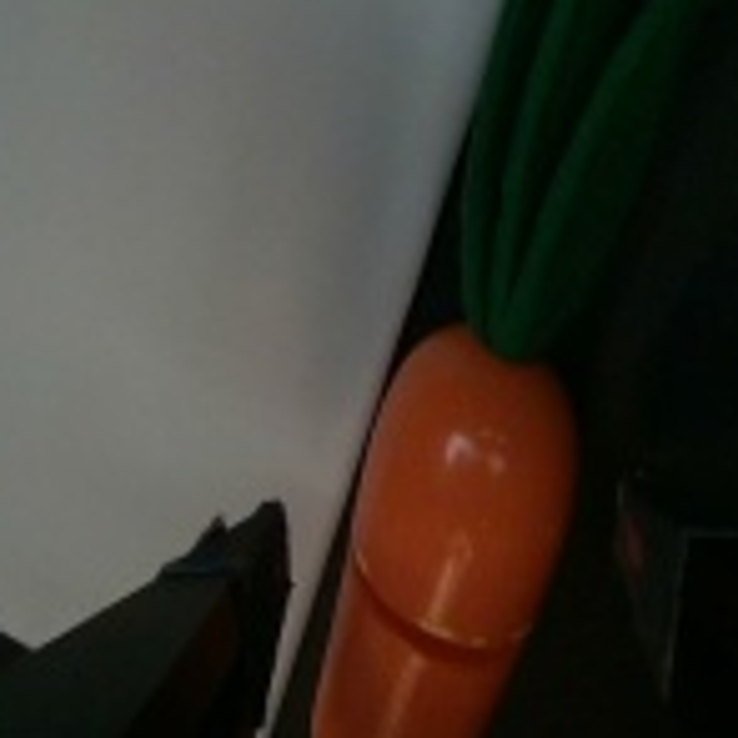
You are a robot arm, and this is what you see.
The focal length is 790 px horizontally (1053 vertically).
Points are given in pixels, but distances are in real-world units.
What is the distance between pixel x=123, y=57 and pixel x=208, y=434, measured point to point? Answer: 2.2 inches
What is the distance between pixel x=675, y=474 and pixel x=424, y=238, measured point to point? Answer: 2.3 inches
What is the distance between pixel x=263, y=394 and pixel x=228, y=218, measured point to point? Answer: 1.1 inches
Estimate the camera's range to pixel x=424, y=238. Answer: 5.7 inches
